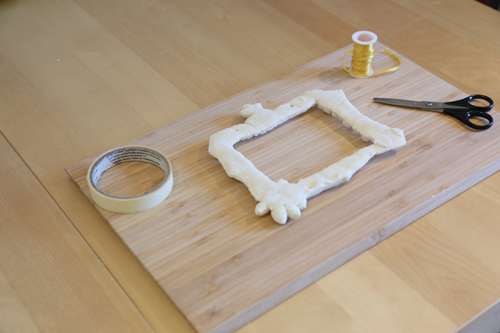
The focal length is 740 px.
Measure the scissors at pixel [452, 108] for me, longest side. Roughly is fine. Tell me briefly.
About 159 millimeters, I think.
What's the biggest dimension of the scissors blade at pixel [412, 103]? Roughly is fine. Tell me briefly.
Estimated 94 millimeters.
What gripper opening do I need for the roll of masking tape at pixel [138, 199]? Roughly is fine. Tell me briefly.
Around 99 millimeters across.
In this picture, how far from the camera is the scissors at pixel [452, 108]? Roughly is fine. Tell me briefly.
Close to 984 millimeters.
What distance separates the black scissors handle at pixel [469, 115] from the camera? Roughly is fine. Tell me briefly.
981 millimeters from the camera.
